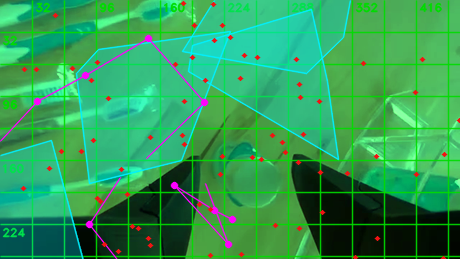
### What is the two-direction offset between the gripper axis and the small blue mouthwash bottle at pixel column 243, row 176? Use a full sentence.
Getting the TCP in line with the small blue mouthwash bottle at pixel column 243, row 176 takes 4 millimeters left and 5 millimeters down.

